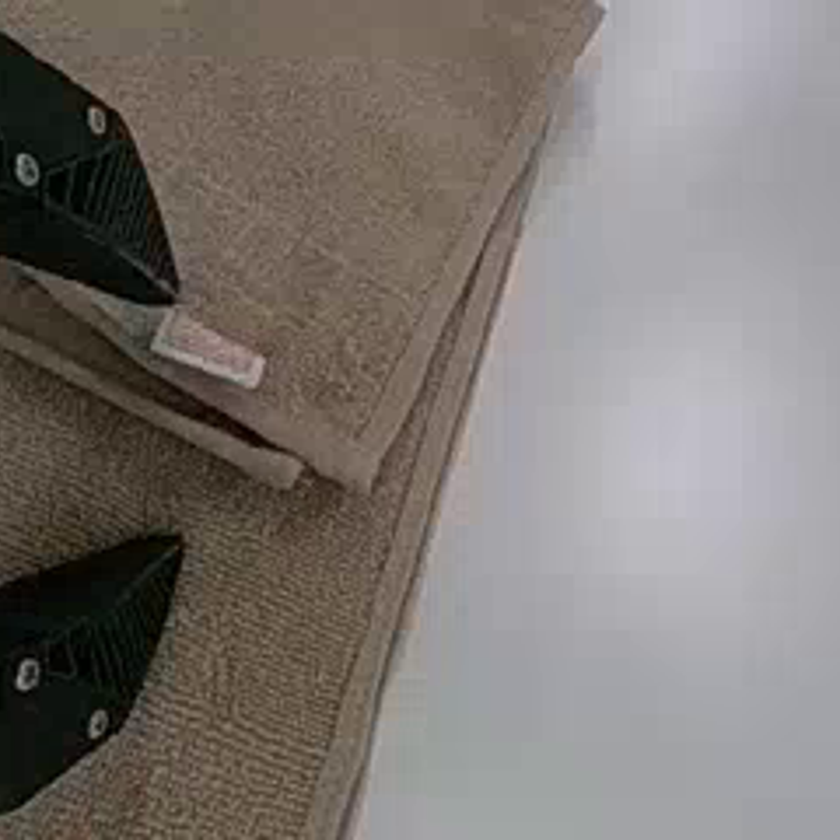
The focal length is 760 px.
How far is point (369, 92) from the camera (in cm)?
27.1
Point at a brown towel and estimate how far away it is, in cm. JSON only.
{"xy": [334, 117], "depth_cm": 26.0}
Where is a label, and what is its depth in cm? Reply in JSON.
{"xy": [187, 341], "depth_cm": 18.3}
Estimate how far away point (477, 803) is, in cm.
20.2
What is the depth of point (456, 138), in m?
0.276
